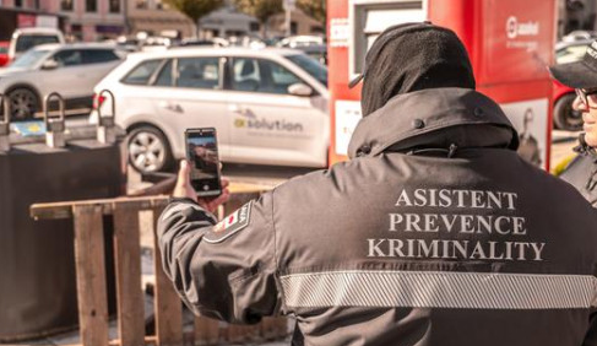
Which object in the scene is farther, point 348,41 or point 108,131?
point 348,41

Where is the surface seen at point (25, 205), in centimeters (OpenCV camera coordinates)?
(-157, 19, 468)

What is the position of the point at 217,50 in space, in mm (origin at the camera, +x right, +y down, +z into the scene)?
(-1055, -1594, 10570)

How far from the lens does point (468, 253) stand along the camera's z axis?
5.43 ft

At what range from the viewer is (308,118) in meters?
9.94

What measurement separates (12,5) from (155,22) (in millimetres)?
9811

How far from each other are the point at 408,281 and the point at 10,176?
3.55m

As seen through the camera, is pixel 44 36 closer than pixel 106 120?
No

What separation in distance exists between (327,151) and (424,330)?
840 centimetres

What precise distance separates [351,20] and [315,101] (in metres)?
3.18

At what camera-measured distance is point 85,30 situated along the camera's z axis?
5781 cm

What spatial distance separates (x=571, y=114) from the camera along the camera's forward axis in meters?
14.5

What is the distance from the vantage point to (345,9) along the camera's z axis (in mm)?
6770

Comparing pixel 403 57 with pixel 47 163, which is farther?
pixel 47 163

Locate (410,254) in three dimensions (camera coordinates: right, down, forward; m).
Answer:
(0.23, 0.17, 1.65)

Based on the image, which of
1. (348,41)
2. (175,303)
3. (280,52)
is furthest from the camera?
(280,52)

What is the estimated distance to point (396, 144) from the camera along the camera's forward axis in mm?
1718

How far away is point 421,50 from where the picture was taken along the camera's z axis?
5.87ft

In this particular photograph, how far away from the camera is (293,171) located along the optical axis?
11096 mm

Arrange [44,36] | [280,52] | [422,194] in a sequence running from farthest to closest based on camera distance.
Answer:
[44,36] → [280,52] → [422,194]

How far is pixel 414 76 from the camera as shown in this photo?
1768 millimetres

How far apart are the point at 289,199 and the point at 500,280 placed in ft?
1.57

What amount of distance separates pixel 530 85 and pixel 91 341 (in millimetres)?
4737
